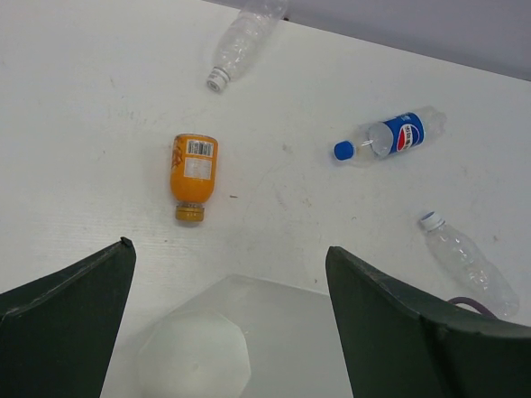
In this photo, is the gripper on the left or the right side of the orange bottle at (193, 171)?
Right.
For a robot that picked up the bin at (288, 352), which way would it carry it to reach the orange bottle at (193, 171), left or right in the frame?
Left.
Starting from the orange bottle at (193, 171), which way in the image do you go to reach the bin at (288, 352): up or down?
Down.
